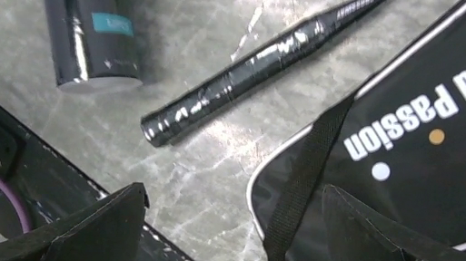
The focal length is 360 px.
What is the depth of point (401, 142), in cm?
21.9
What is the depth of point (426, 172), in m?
0.22
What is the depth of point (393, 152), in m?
0.22
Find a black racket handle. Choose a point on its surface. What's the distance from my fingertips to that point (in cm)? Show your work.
Where the fingertips would meet: pixel (232, 192), depth ≈ 14.9 cm
Black racket handle: pixel (172, 120), depth ≈ 28.4 cm
Ahead = object depth - fingertip depth = 28.4 - 14.9 = 13.5 cm
Right of the fingertips ≈ -5.3 cm
Down from the fingertips ≈ -4.0 cm
Straight-line distance = sqrt(ahead^2 + right^2 + down^2) = sqrt(13.5^2 + (-5.3)^2 + (-4.0)^2) = 15.0 cm
